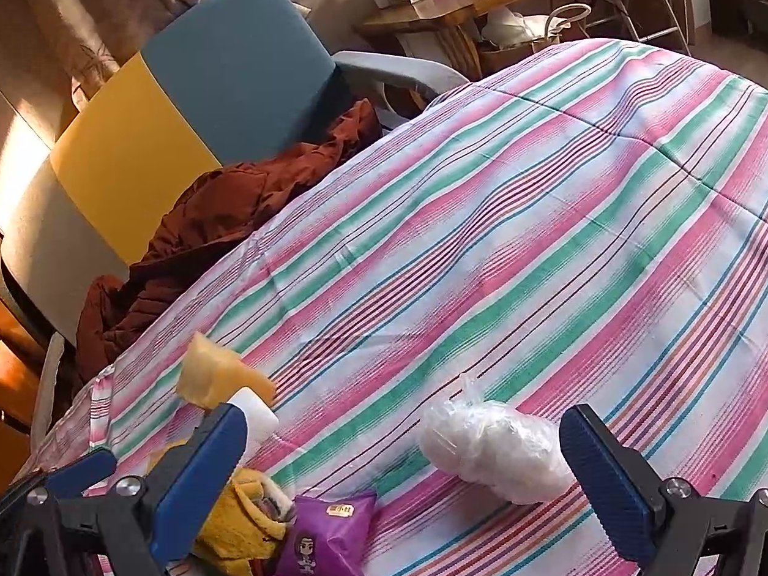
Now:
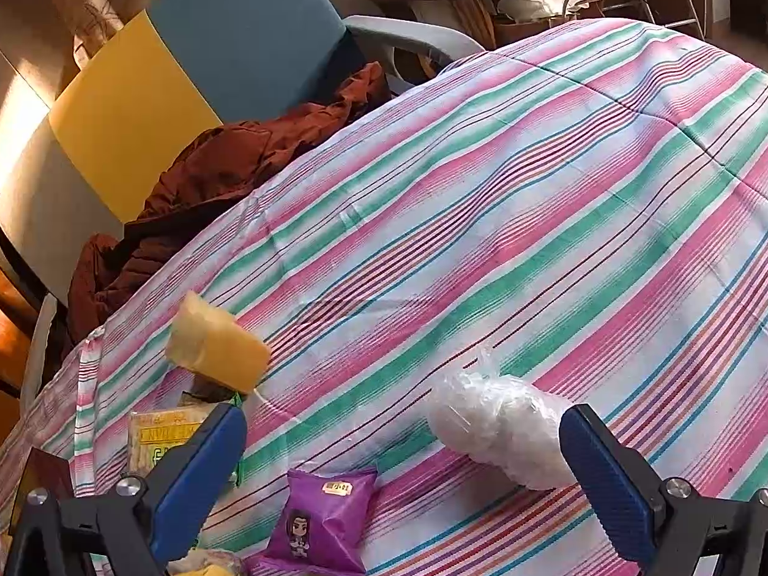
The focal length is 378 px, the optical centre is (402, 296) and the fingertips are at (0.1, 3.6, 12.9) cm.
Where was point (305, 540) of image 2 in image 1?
[312, 559]
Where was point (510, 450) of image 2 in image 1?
[495, 469]
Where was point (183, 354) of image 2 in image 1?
[192, 391]
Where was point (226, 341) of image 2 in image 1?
[232, 378]
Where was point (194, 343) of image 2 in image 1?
[202, 380]
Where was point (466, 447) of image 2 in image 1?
[455, 469]
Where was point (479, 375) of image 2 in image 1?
[463, 402]
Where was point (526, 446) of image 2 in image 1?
[509, 465]
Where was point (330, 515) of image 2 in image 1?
[334, 534]
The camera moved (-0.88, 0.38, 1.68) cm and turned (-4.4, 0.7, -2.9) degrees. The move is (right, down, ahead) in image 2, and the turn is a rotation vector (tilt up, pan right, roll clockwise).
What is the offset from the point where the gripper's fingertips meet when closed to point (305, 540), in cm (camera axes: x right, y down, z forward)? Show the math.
Match in image 1: (312, 559)
Lens distortion: too large to triangulate
Estimated depth ~ 14.5 cm
Right of the camera ~ -4.5 cm
Down from the camera ~ 11.4 cm
From the fingertips = (right, down, depth) - fingertips = (-4.5, 11.4, 14.5) - (0.1, 3.6, 12.9) = (-4.6, 7.8, 1.6) cm
Between the fingers? no
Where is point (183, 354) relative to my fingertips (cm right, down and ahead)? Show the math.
Match in image 1: (192, 391)
Lens distortion: too large to triangulate
Estimated depth ~ 22.8 cm
Right of the camera ~ -15.2 cm
Down from the camera ~ 4.0 cm
From the fingertips = (right, down, depth) - fingertips = (-15.2, 4.0, 22.8) - (0.1, 3.6, 12.9) = (-15.3, 0.4, 9.9) cm
Between the fingers? no
